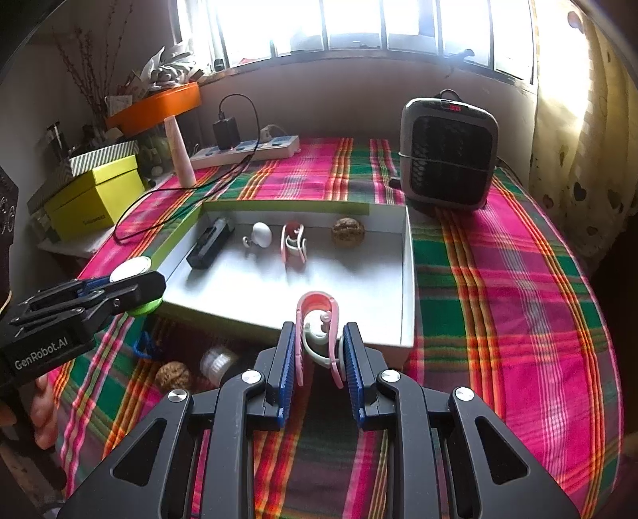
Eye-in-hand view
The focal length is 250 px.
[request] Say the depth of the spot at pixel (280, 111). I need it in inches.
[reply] 21.3
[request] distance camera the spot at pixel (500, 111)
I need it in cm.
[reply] 39.2
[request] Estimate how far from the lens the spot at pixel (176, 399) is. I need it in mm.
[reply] 63
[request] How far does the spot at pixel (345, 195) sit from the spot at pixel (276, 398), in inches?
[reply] 11.1
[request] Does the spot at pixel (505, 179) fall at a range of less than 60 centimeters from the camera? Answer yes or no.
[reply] Yes.
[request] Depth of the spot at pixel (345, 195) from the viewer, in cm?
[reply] 31.3
